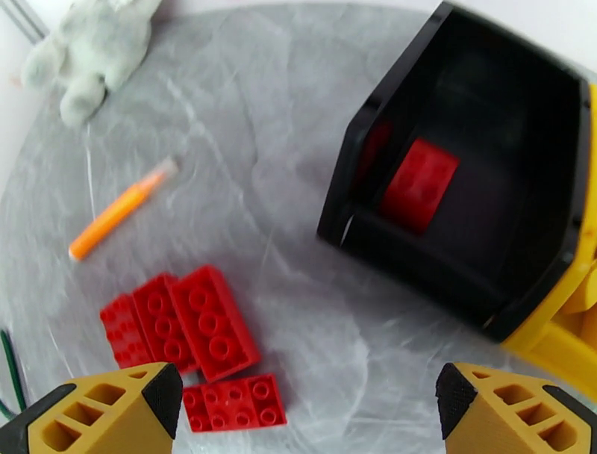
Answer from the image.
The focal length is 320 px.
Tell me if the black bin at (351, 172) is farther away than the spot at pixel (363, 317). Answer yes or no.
No

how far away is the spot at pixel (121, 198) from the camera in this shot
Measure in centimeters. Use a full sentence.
Looking through the camera, the spot at pixel (121, 198) is about 22.4 cm away.

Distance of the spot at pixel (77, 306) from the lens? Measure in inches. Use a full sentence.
The z-distance from the camera to the spot at pixel (77, 306) is 8.5 in.

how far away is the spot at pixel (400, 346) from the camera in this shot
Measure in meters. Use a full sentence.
From the viewpoint of this photo, the spot at pixel (400, 346) is 0.171 m away.

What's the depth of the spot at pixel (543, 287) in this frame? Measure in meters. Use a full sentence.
The spot at pixel (543, 287) appears at a camera distance of 0.109 m.

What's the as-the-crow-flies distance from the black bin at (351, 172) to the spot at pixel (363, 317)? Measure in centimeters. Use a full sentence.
In the real scene, the black bin at (351, 172) and the spot at pixel (363, 317) are separated by 8.9 cm, point to point.

